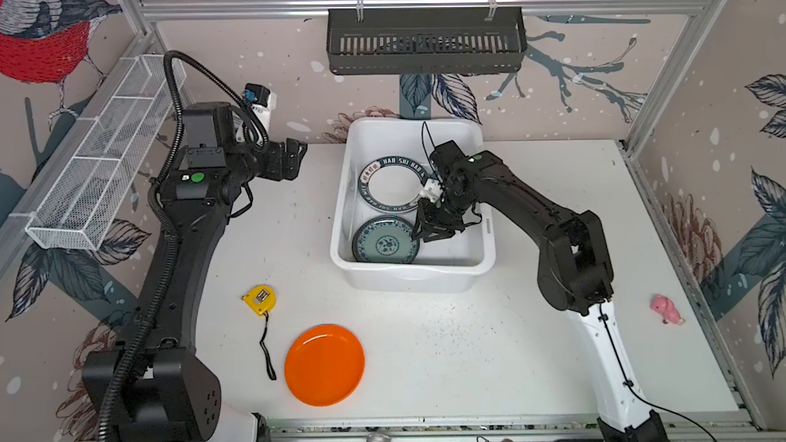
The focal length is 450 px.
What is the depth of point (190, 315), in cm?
47.1
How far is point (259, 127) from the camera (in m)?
0.664
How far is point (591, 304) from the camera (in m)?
0.637
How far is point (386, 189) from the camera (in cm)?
110.6
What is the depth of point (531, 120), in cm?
122.5
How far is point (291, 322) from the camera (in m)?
0.916
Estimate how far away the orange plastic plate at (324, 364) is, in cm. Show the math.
True size ≈ 15.3 cm
Endpoints: (288, 347), (359, 382)
Apparent size = √((359 - 288)² + (382 - 347)²) = 79 px
Distance from the camera = focal length × true size / apparent size = 450 × 15.3 / 79 = 87.2 cm
